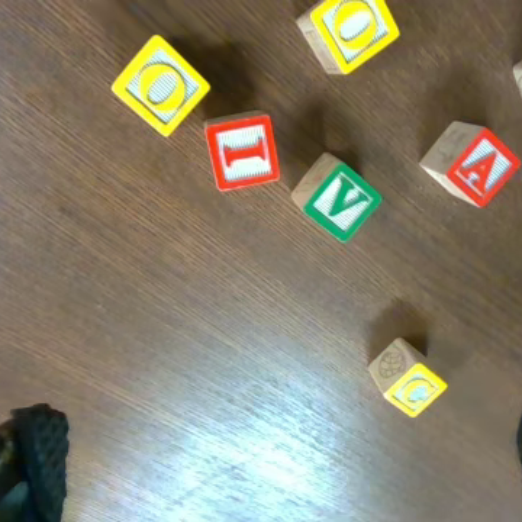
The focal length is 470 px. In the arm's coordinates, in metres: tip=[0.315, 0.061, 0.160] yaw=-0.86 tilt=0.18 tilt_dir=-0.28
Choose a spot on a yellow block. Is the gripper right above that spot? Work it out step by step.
Yellow block: at (419, 386)
Going straight down, the gripper lands at: (228, 213)
Offset right in the image ≈ 0.110 m
Offset up in the image ≈ -0.102 m
Image right, in the arm's axes = (cos(yaw), sin(yaw)) = (cos(-0.86), sin(-0.86)) = (0.652, -0.758)
Image up, in the arm's axes = (-sin(yaw), cos(yaw)) = (0.758, 0.652)
Move = offset right × image right + offset up × image up = 0.110 × (0.652, -0.758) + (-0.102) × (0.758, 0.652) = (-0.006, -0.150) m
New position = tip + move = (0.315, 0.061) + (-0.006, -0.150) = (0.309, -0.089) m
Length of the move = √((-0.006)² + (-0.150)²) = 0.150 m
Lined up (within 0.02 m)? 0.150 ≥ 0.02, so no
